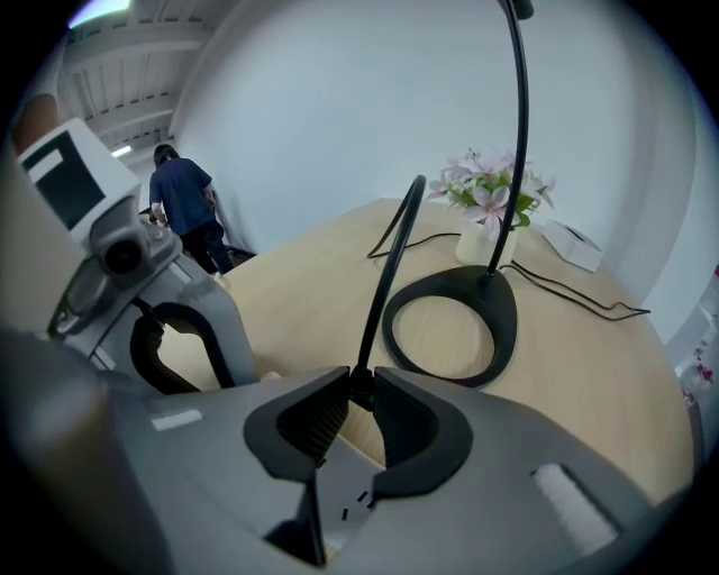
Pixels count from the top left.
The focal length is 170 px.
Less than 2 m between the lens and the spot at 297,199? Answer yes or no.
yes

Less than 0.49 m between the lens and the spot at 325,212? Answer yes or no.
no

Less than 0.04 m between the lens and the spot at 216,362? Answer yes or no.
no

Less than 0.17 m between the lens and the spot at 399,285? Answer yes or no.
no

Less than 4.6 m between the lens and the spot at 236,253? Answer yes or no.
yes

